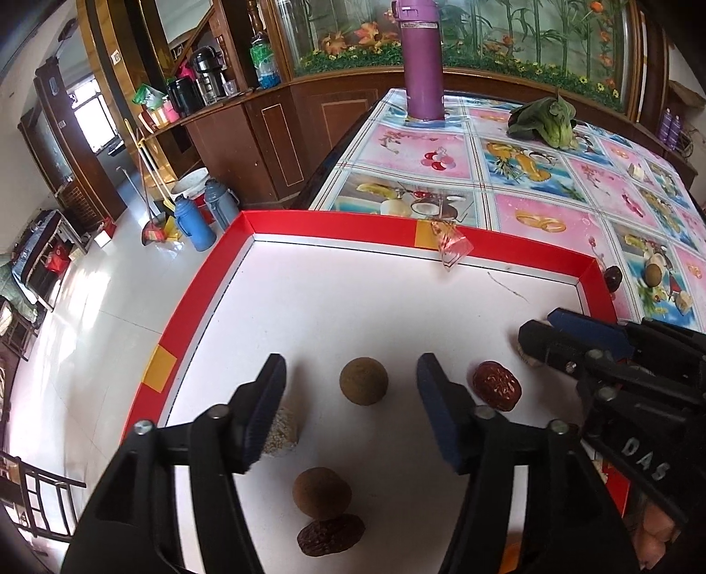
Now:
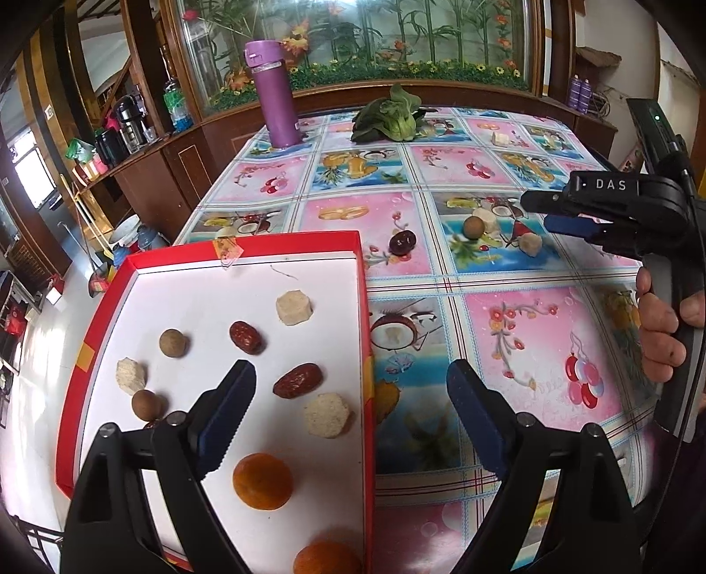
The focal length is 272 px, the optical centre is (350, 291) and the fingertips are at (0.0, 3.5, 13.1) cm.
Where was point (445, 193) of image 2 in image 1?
[619, 225]
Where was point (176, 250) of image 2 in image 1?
[337, 219]
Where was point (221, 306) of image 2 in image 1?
[428, 322]
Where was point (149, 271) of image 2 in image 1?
[274, 239]
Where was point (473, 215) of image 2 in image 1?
[653, 262]
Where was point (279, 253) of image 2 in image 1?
[507, 261]
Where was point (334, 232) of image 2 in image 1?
[569, 252]
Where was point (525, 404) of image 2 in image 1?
out of view
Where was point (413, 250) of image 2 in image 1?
[617, 289]
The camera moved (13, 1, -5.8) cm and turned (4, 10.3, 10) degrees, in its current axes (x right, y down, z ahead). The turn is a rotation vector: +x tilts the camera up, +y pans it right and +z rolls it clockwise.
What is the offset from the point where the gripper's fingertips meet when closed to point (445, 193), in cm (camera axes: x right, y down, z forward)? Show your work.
In image 1: (619, 225)
Lens distortion: too large to triangulate
Depth: about 28.9 cm
Right of the camera: about 11.1 cm
Down from the camera: about -11.4 cm
From the fingertips = (right, down, depth) - fingertips = (11.1, -11.4, 28.9) - (0.0, 3.5, 13.1) = (11.1, -14.9, 15.8) cm
Between the fingers? no
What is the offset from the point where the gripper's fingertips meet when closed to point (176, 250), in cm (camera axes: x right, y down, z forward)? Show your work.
In image 1: (337, 219)
Lens distortion: too large to triangulate
Depth: about 22.9 cm
Right of the camera: about -17.3 cm
Down from the camera: about -4.0 cm
From the fingertips = (right, down, depth) - fingertips = (-17.3, -4.0, 22.9) - (0.0, 3.5, 13.1) = (-17.3, -7.5, 9.8) cm
Between the fingers? no
